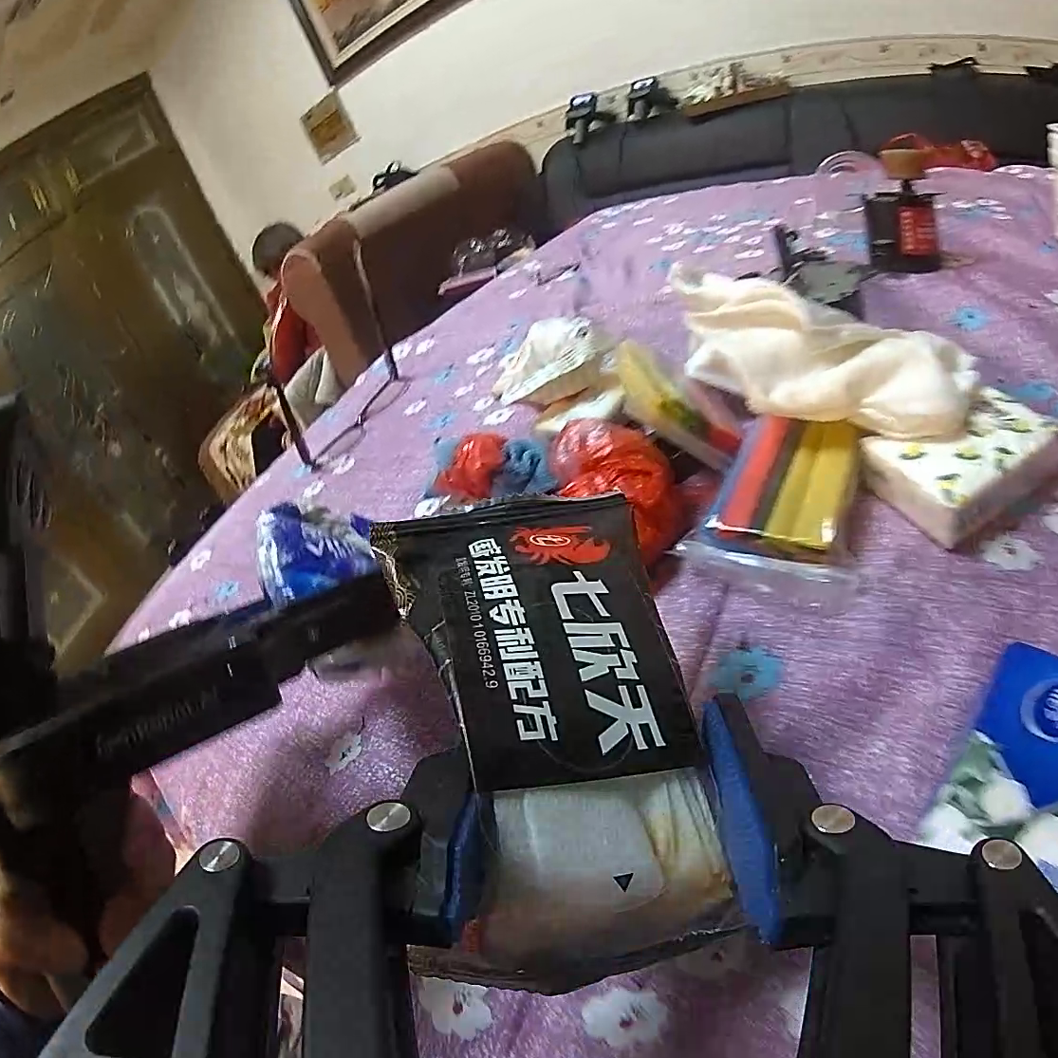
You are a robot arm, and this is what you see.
In this image, is the black snack packet narrower than 8.2 cm?
Options: No | Yes
Yes

Tell me how far into the scene the blue pack at (1047, 773) sits, measured from the camera.
Options: 1.2 cm | 2.5 cm | 10.2 cm | 5.0 cm
10.2 cm

Now find how far the blue pack at (1047, 773) is from the black snack packet at (529, 602).
Options: 7.0 cm | 13.0 cm
13.0 cm

